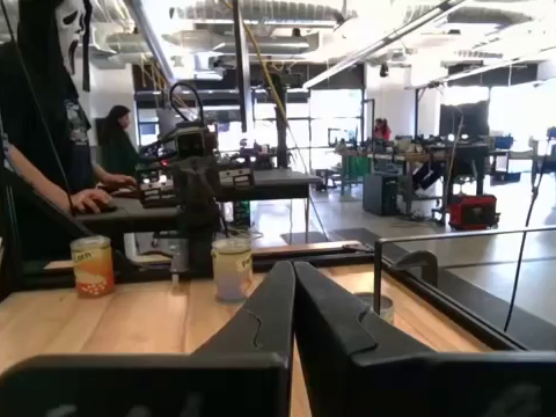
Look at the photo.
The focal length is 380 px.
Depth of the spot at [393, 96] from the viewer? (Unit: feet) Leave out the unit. 17.5
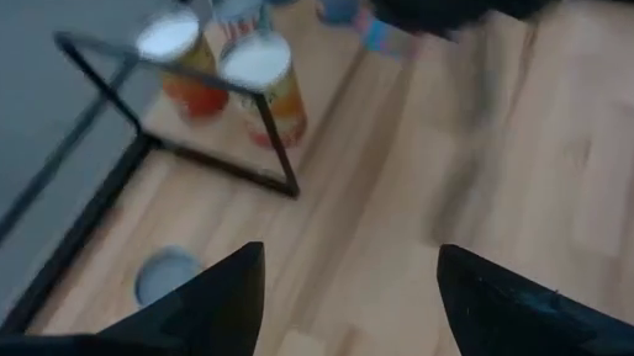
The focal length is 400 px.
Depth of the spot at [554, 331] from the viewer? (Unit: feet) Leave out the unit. 0.2
